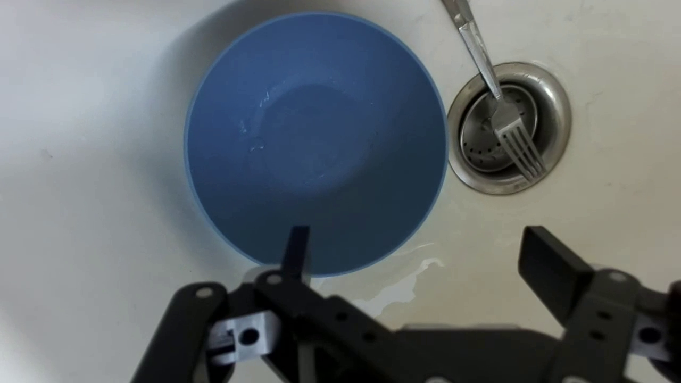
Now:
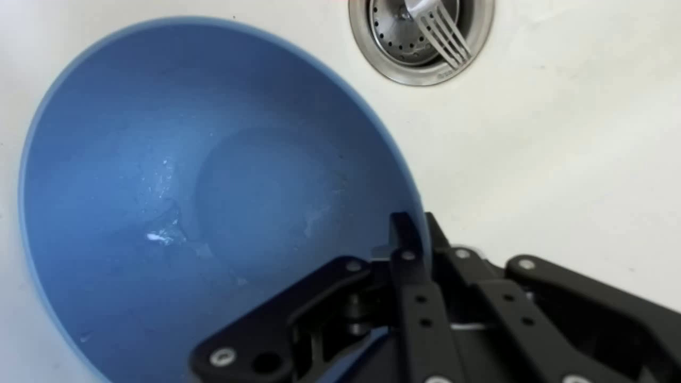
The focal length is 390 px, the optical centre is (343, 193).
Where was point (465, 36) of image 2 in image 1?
[540, 152]
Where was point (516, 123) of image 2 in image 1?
[581, 229]
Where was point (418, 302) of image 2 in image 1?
on the gripper
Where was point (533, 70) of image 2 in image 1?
[601, 185]
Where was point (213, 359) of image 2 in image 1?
on the gripper
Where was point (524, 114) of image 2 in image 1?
[589, 221]
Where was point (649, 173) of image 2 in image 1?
out of view
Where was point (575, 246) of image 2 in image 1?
hidden
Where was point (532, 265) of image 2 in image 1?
on the gripper
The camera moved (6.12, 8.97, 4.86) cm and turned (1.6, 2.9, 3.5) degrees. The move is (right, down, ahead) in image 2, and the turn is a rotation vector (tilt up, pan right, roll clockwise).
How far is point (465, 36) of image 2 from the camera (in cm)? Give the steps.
In image 1: (540, 152)
Lens distortion: small
Without the rotation = (540, 152) rotated by (-1.6, -2.9, -3.5) degrees = (513, 153)
Parallax in y = 153 - 36 = 117 px
Pixels from centre = 153 - 193 = -40 px
Depth = (focal length * move down - pixels from centre * move ahead) / parallax = (390 * 8.97 - (-40) * 4.86) / 117 = (3498.3 - (-194.4)) / 117 = 3692.7 / 117 = 31.6 cm
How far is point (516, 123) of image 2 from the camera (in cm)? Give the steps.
In image 1: (581, 229)
Lens distortion: small
Without the rotation = (581, 229) rotated by (-1.6, -2.9, -3.5) degrees = (557, 225)
Parallax in y = 225 - 123 = 102 px
Pixels from centre = 225 - 193 = 32 px
Depth = (focal length * move down - pixels from centre * move ahead) / parallax = (390 * 8.97 - 32 * 4.86) / 102 = (3498.3 - 155.52) / 102 = 3342.78 / 102 = 32.8 cm
